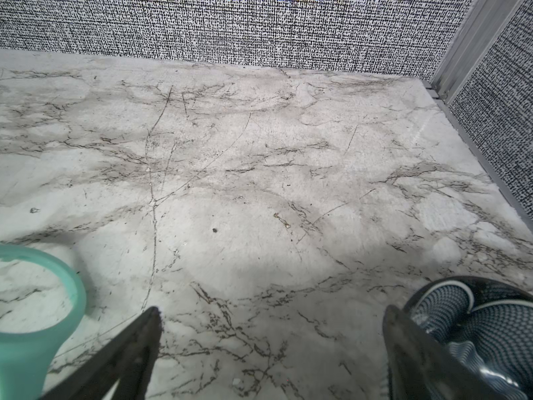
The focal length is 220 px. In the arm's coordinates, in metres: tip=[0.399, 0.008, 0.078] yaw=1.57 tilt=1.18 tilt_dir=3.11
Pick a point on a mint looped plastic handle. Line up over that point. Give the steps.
Mint looped plastic handle: pixel (13, 357)
Spot straight below the gripper: (268, 349)
Gap right in the image: about -0.119 m
Gap up in the image: about -0.010 m
Image right, in the arm's axes = (cos(yaw), sin(yaw)) = (cos(1.57), sin(1.57)) = (0.001, 1.000)
Image up, in the arm's axes = (-sin(yaw), cos(yaw)) = (-1.000, 0.001)
Move = gap right * image right + gap up * image up = -0.119 * (0.001, 1.000) + (-0.010) * (-1.000, 0.001) = (0.010, -0.119) m
New position = tip + move = (0.399, 0.008) + (0.010, -0.119) = (0.409, -0.111) m
Length of the move = sqrt(0.010^2 + (-0.119)^2) = 0.119 m
Lined up to begin with (within 0.02 m)? 0.119 >= 0.02, so no
